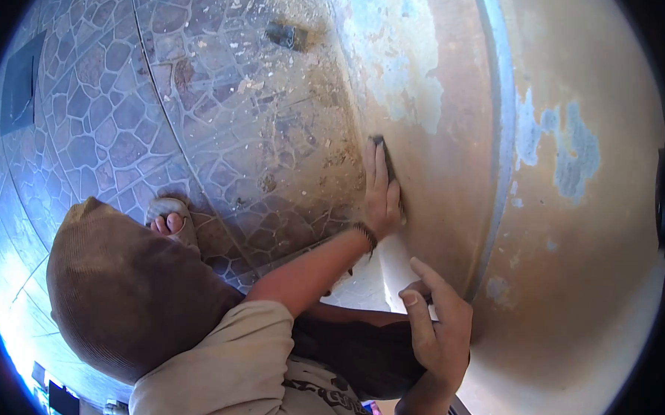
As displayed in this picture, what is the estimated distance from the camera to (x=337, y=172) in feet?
1.452

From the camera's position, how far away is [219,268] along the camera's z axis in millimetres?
450

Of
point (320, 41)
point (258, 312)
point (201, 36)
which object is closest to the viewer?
point (258, 312)

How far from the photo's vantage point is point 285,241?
0.477 meters

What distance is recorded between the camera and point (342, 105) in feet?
1.249

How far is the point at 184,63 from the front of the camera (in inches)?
9.82

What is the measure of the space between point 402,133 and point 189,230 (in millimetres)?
402

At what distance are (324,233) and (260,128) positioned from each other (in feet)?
0.865

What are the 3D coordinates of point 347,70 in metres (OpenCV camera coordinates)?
(0.027, -0.234, 0.342)

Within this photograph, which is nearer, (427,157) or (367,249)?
(427,157)

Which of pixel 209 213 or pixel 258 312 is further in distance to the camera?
pixel 209 213

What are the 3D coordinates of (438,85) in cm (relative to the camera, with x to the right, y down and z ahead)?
(11.1, -12.4, 19.2)

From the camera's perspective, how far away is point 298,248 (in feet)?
1.644

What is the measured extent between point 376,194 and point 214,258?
35.4 centimetres

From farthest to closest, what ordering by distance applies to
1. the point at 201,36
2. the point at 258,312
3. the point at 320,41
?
the point at 320,41, the point at 201,36, the point at 258,312

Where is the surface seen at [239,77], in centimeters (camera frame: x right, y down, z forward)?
(-14.5, -20.6, 29.7)

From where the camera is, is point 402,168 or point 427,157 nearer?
point 427,157

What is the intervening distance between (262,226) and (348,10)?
416 mm

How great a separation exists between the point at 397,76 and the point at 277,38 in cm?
19.5

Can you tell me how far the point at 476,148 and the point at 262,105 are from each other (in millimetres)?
314

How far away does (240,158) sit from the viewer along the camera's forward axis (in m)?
0.363

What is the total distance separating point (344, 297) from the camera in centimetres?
64.4

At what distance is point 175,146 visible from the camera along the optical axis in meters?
0.308
